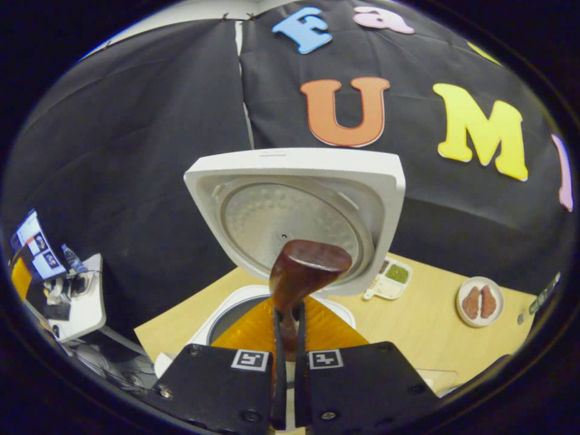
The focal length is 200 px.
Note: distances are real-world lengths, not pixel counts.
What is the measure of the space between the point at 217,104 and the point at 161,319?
0.88 metres

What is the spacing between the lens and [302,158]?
0.14 metres

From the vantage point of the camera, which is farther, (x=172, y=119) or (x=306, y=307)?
(x=172, y=119)

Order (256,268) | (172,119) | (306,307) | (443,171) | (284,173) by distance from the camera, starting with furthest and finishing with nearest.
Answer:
(172,119)
(443,171)
(256,268)
(284,173)
(306,307)

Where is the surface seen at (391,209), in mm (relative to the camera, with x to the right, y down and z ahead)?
(77, -7, 134)

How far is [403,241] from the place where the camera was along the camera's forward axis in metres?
0.62

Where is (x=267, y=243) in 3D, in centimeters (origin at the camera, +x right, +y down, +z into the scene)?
(-2.7, 3.5, 23.1)

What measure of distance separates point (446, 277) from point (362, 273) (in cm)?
47.8

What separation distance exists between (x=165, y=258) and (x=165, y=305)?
373 millimetres

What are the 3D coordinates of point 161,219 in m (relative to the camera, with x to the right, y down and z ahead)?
(-0.688, 0.009, 0.882)

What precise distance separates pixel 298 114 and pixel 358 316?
0.74 meters

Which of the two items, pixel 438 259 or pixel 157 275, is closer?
pixel 438 259

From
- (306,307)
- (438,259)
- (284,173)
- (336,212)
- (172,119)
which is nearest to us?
(306,307)

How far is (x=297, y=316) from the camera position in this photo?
0.360 feet

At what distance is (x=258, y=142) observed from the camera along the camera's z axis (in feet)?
2.42

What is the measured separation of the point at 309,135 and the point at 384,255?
2.002 ft

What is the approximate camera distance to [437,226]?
1.704ft

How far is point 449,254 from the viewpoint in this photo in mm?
507

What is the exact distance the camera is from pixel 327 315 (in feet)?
0.35

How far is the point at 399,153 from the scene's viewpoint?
526mm

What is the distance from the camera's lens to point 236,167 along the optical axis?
0.500ft

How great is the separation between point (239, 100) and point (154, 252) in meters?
0.96

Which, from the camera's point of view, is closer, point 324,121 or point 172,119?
point 324,121
